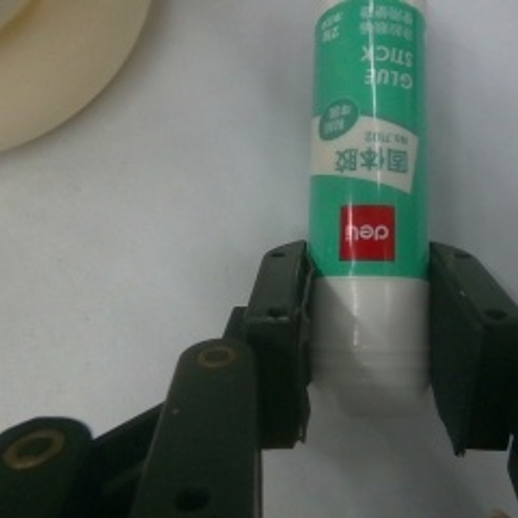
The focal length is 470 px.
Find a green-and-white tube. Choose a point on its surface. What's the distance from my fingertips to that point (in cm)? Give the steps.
Where the fingertips would meet: at (356, 285), depth ≈ 11.2 cm
Green-and-white tube: at (367, 182), depth ≈ 9.0 cm
Ahead = object depth - fingertip depth = 9.0 - 11.2 = -2.2 cm
Right of the fingertips ≈ 0.1 cm
Down from the fingertips ≈ -2.1 cm
Straight-line distance = √(ahead² + right² + down²) = √((-2.2)² + 0.1² + (-2.1)²) = 3.0 cm
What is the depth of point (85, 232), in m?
0.118
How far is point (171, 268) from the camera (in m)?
0.117
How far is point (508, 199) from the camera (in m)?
0.120
